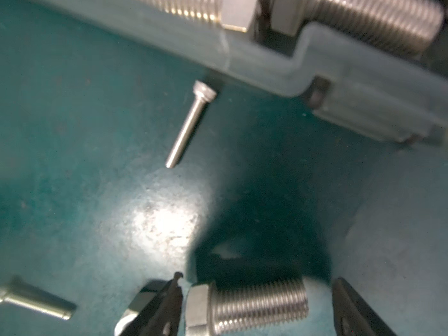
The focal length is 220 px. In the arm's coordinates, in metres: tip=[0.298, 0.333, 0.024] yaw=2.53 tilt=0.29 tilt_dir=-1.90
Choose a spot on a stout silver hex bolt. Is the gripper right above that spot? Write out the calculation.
Stout silver hex bolt: pixel (247, 310)
Where the gripper would land: (253, 292)
Error right in the picture ≈ -0.002 m
Error up in the picture ≈ -0.004 m
Picture right, in the arm's axes = (cos(yaw), sin(yaw)) = (cos(2.53), sin(2.53)) = (-0.819, 0.574)
Picture up, in the arm's axes = (-sin(yaw), cos(yaw)) = (-0.574, -0.819)
Move = error right * picture right + error up * picture up = -0.002 * (-0.819, 0.574) + (-0.004) * (-0.574, -0.819) = (0.004, 0.002) m
New position = tip + move = (0.298, 0.333) + (0.004, 0.002) = (0.302, 0.335) m
Length of the move = sqrt(0.004^2 + 0.002^2) = 0.004 m
Lined up (within 0.02 m)? 0.004 < 0.02, so yes
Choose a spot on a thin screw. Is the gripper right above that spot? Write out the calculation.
Thin screw: pixel (189, 127)
Where the gripper would land: (253, 292)
Error right in the picture ≈ -0.026 m
Error up in the picture ≈ 0.067 m
Picture right, in the arm's axes = (cos(yaw), sin(yaw)) = (cos(2.53), sin(2.53)) = (-0.819, 0.574)
Picture up, in the arm's axes = (-sin(yaw), cos(yaw)) = (-0.574, -0.819)
Move = error right * picture right + error up * picture up = -0.026 * (-0.819, 0.574) + 0.067 * (-0.574, -0.819) = (-0.017, -0.070) m
New position = tip + move = (0.298, 0.333) + (-0.017, -0.070) = (0.281, 0.263) m
Length of the move = sqrt((-0.017)^2 + (-0.070)^2) = 0.072 m
Lined up (within 0.02 m)? 0.072 >= 0.02, so no
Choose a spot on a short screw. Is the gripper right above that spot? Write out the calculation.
Short screw: pixel (33, 302)
Where the gripper would land: (253, 292)
Error right in the picture ≈ -0.110 m
Error up in the picture ≈ -0.014 m
Picture right, in the arm's axes = (cos(yaw), sin(yaw)) = (cos(2.53), sin(2.53)) = (-0.819, 0.574)
Picture up, in the arm's axes = (-sin(yaw), cos(yaw)) = (-0.574, -0.819)
Move = error right * picture right + error up * picture up = -0.110 * (-0.819, 0.574) + (-0.014) * (-0.574, -0.819) = (0.098, -0.052) m
New position = tip + move = (0.298, 0.333) + (0.098, -0.052) = (0.396, 0.281) m
Length of the move = sqrt(0.098^2 + (-0.052)^2) = 0.111 m
Lined up (within 0.02 m)? 0.111 >= 0.02, so no
